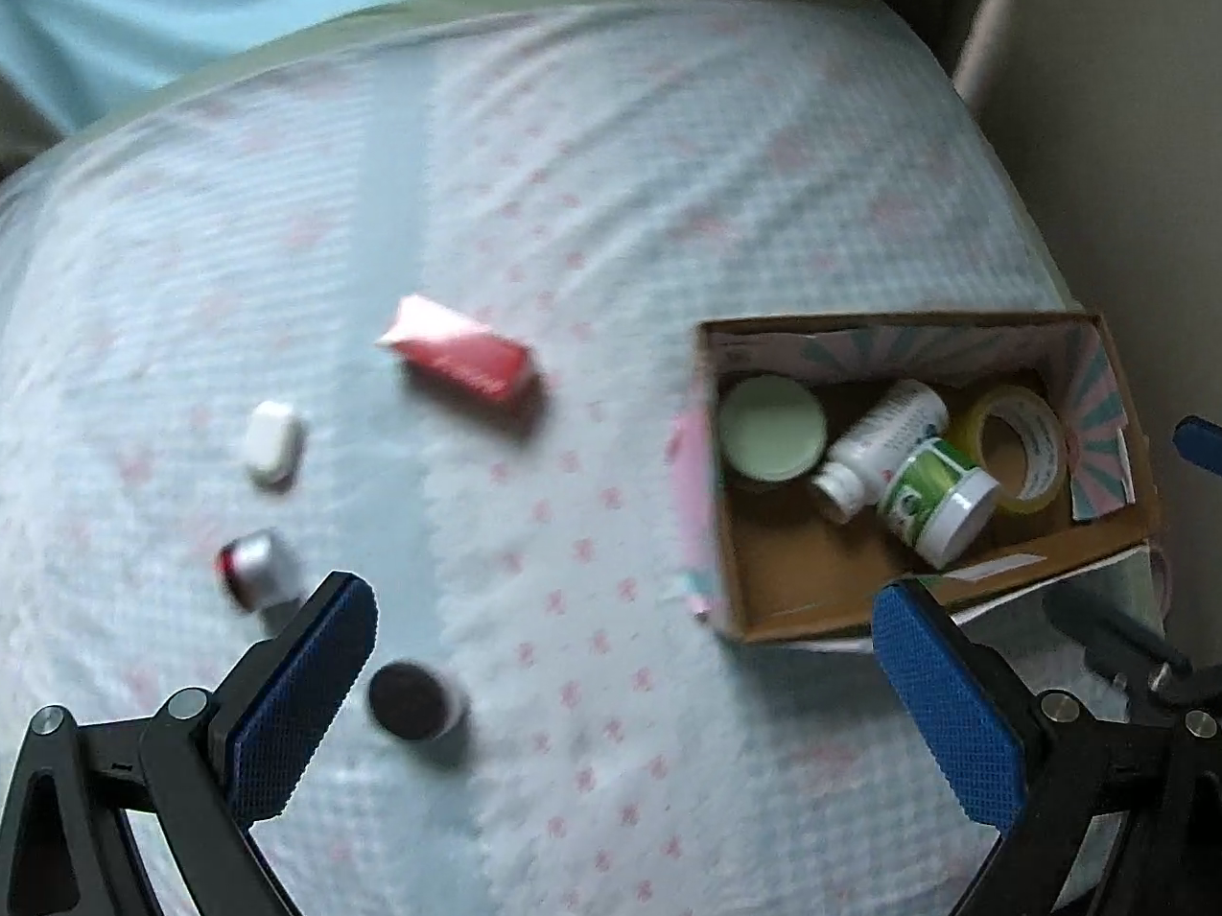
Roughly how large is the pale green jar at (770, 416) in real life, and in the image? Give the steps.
Actual span: about 6.8 cm
Edge pixels: (768, 374), (774, 484)
Apparent span = sqrt((774 - 768)^2 + (484 - 374)^2) = 110 px
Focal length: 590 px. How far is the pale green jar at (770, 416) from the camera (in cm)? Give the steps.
Distance from the camera = focal length * actual span / apparent span = 590 * 6.8 / 110 = 36.5 cm
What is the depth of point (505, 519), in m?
0.38
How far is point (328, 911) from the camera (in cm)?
26.9
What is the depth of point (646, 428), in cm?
41.0
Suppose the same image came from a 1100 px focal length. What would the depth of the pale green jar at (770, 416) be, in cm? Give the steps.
Distance from the camera = focal length * actual span / apparent span = 1100 * 6.8 / 110 = 68.0 cm
